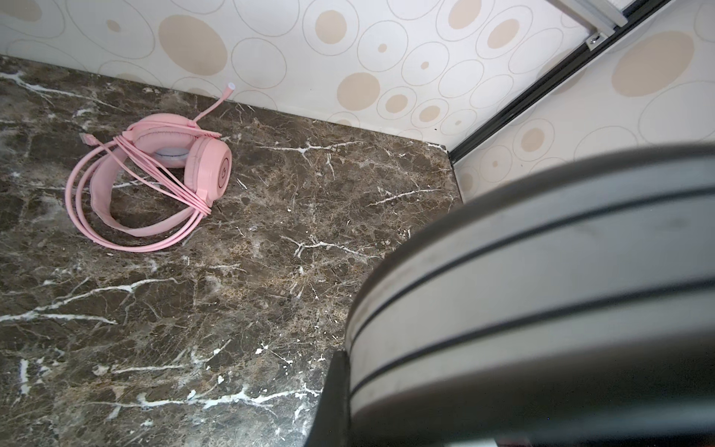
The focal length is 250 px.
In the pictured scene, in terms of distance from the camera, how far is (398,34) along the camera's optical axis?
485 millimetres

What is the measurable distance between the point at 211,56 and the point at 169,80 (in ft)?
0.347

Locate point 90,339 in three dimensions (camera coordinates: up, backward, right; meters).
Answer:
(-0.150, -0.346, -0.365)

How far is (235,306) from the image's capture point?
431 mm

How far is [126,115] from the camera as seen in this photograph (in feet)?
1.496

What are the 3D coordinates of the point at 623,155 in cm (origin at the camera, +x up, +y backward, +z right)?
(1.1, -4.5, 4.8)

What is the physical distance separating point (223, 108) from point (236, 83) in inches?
2.29

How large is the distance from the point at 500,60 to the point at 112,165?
0.776 metres

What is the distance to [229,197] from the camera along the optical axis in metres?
0.488

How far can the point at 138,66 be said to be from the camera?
466 mm

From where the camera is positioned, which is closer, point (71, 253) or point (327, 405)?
point (327, 405)

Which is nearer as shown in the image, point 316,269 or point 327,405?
point 327,405

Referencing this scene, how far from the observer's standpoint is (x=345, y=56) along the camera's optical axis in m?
0.513

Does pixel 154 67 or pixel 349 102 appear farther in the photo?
pixel 349 102

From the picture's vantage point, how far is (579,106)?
0.582m

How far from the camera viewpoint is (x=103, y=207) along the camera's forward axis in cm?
37.3

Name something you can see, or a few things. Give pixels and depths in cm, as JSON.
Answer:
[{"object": "pink headset", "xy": [155, 174], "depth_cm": 39.0}]

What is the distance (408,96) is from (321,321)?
0.539 meters
